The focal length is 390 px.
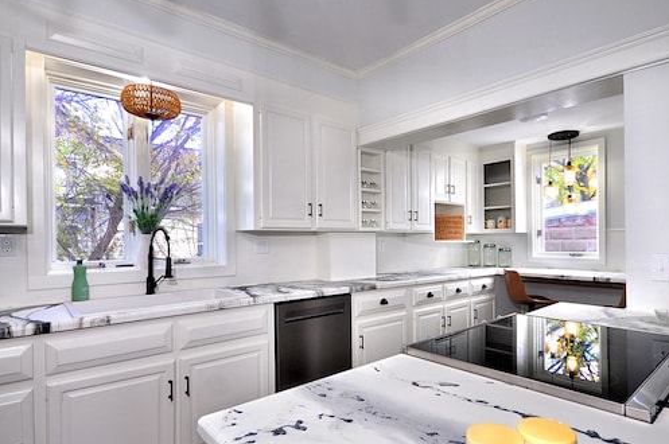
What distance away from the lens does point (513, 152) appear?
14.8 feet

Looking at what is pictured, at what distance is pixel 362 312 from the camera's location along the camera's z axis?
9.23 feet

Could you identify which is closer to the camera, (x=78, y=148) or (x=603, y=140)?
(x=78, y=148)

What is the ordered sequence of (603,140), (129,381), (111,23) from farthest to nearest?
(603,140)
(111,23)
(129,381)

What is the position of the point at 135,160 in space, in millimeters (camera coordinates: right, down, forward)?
(-1248, -383, 2585)

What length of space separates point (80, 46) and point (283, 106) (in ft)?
3.96

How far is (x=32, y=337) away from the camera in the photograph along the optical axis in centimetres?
168

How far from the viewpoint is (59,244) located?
2314mm

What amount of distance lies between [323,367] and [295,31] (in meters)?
2.29

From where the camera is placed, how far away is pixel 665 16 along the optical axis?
1676 mm

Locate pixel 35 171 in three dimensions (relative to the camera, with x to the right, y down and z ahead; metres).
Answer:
(-1.57, -0.26, 2.20)

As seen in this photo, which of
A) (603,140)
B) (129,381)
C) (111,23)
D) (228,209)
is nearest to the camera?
(129,381)

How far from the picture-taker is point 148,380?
6.37ft

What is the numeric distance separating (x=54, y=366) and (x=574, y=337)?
2.08 metres

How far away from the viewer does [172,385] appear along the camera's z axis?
79.2 inches

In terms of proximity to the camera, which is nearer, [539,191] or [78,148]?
[78,148]

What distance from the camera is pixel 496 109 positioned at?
2.35 meters

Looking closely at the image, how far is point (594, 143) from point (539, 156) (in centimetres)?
59

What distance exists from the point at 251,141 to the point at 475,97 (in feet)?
4.99

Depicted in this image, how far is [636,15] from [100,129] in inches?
117

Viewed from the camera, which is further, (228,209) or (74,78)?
(228,209)

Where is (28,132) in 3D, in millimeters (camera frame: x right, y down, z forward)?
(-1602, -468, 2209)

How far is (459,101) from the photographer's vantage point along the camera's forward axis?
254cm
